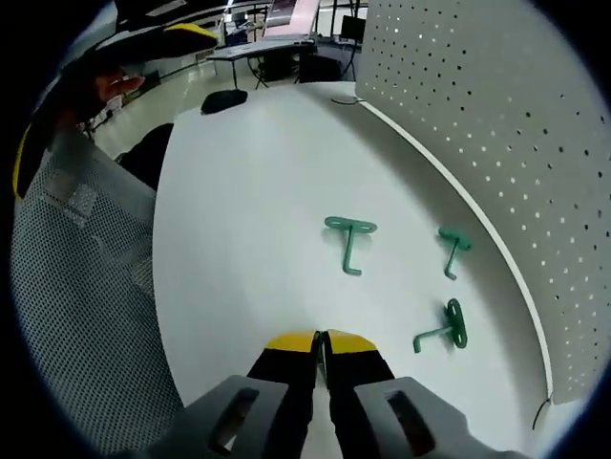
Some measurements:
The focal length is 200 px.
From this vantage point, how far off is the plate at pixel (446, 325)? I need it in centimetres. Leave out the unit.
13.6
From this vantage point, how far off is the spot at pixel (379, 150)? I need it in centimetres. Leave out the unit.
25.3
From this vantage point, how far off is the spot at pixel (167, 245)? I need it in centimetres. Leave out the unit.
15.9
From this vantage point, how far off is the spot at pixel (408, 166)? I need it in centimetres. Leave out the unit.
24.0
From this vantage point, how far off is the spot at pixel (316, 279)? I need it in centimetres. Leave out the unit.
15.4
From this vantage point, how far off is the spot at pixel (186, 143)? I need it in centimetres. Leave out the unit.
25.1
